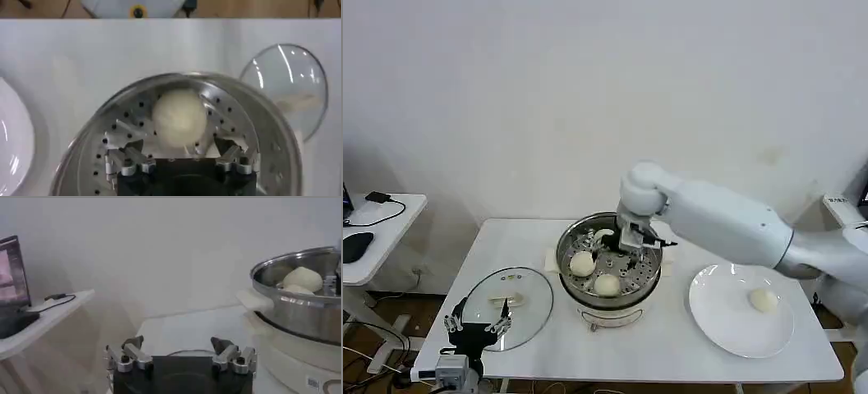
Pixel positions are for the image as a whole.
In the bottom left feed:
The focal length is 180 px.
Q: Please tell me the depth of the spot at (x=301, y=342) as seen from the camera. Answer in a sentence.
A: It's 27.9 centimeters away.
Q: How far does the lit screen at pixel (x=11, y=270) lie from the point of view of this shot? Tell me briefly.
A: Somewhere near 66.5 centimeters.
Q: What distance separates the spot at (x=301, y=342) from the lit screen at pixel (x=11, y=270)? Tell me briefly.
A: Just about 91.4 centimeters.
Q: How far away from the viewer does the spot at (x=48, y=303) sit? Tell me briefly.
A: 64.5 centimeters from the camera.
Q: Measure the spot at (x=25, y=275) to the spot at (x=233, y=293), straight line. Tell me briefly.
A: About 81.6 centimeters apart.
